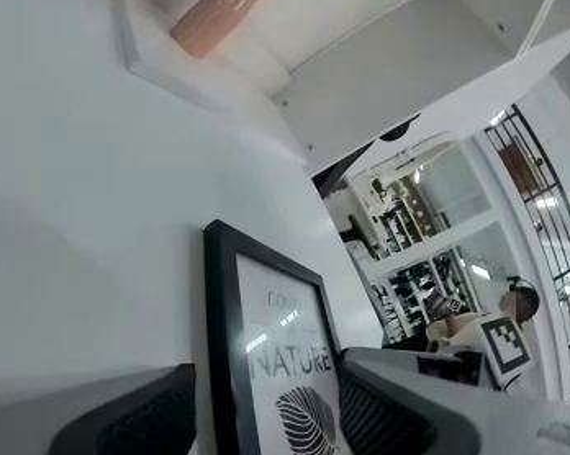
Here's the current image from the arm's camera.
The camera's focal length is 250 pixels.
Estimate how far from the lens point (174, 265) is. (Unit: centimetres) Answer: Maybe 13.0 centimetres.
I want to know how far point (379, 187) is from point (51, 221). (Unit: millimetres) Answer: Somewhere around 1706 millimetres.
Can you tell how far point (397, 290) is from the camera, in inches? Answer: Around 148.6 inches.
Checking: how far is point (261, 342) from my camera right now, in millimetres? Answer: Somewhere near 144 millimetres.
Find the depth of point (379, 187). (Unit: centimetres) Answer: Somewhere near 160.1 centimetres.
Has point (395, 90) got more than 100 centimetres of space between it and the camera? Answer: No
